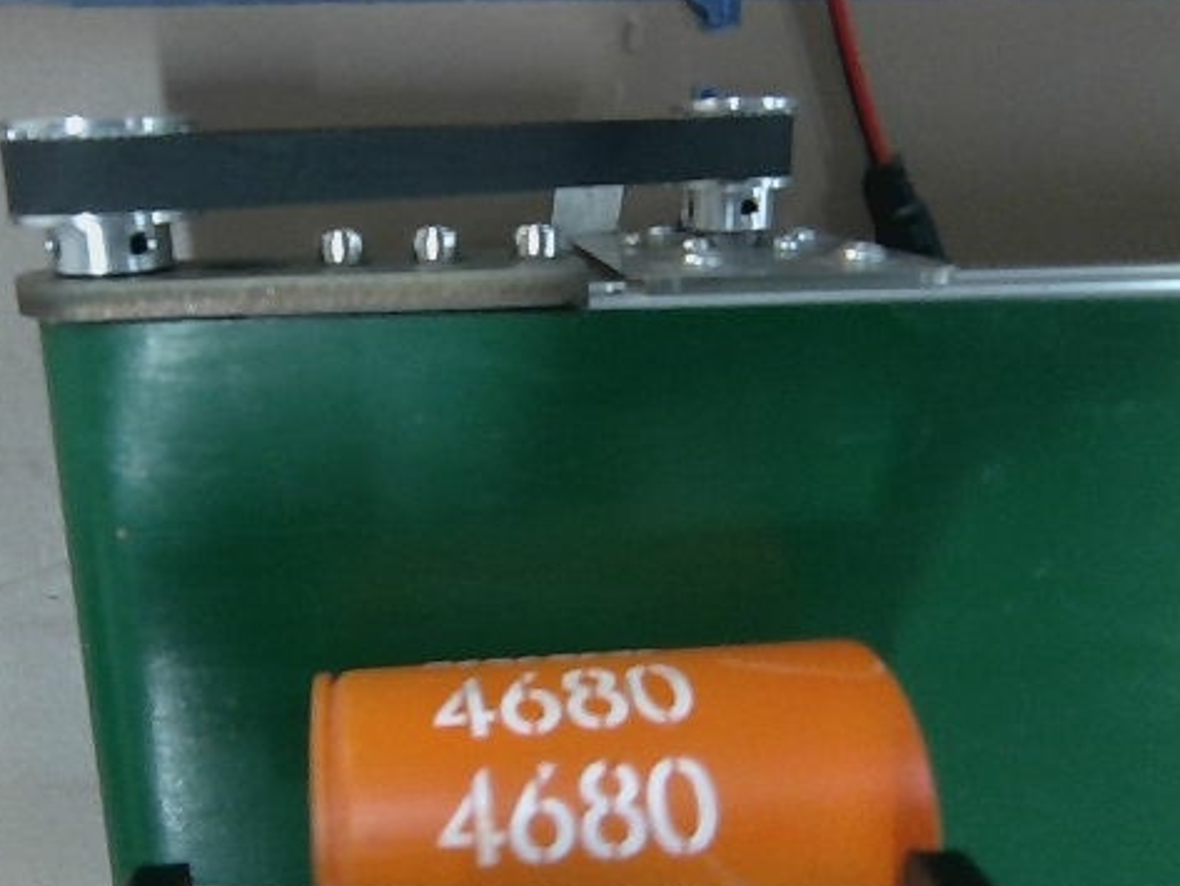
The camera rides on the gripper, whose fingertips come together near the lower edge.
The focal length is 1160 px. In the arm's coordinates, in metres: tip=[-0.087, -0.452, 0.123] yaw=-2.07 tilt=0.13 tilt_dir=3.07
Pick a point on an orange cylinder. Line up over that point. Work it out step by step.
Orange cylinder: at (699, 814)
Spot straight below the gripper: (538, 883)
Offset right in the picture ≈ 0.022 m
Offset up in the picture ≈ 0.011 m
Picture right, in the arm's axes = (cos(yaw), sin(yaw)) = (cos(-2.07), sin(-2.07)) = (-0.479, -0.878)
Picture up, in the arm's axes = (-sin(yaw), cos(yaw)) = (0.878, -0.479)
Move = offset right × picture right + offset up × picture up = 0.022 × (-0.479, -0.878) + 0.011 × (0.878, -0.479) = (-0.001, -0.025) m
Goal = tip + move = (-0.087, -0.452) + (-0.001, -0.025) = (-0.088, -0.477) m
Length of the move = √((-0.001)² + (-0.025)²) = 0.025 m
Lined up before the move (within 0.02 m)? 0.025 ≥ 0.02, so no
